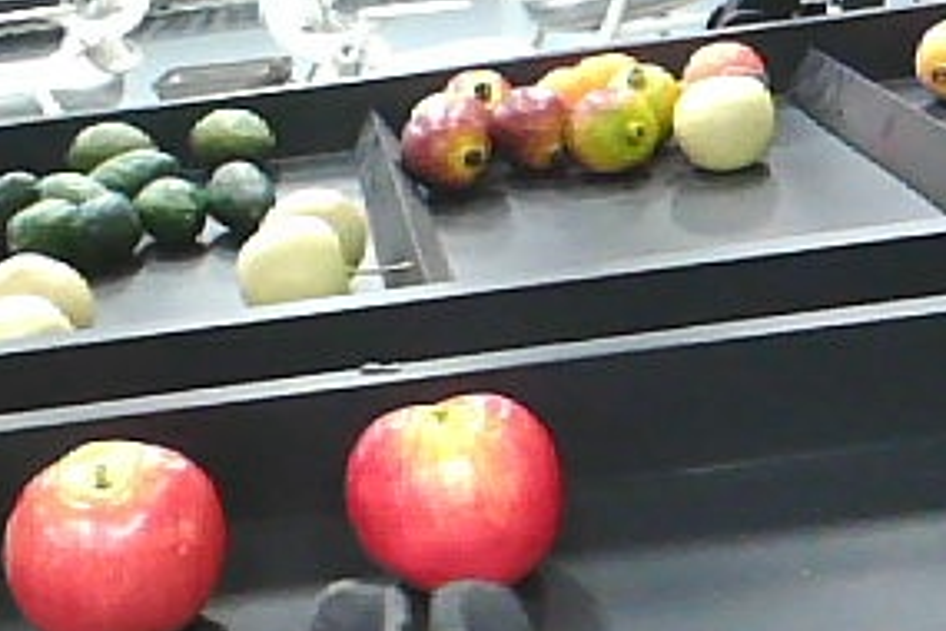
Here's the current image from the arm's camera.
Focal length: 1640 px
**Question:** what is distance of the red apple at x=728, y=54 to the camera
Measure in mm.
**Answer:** 1506 mm.

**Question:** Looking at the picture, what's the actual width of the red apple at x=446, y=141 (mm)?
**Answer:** 73 mm.

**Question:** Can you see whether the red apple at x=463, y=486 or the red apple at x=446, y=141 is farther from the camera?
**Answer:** The red apple at x=446, y=141.

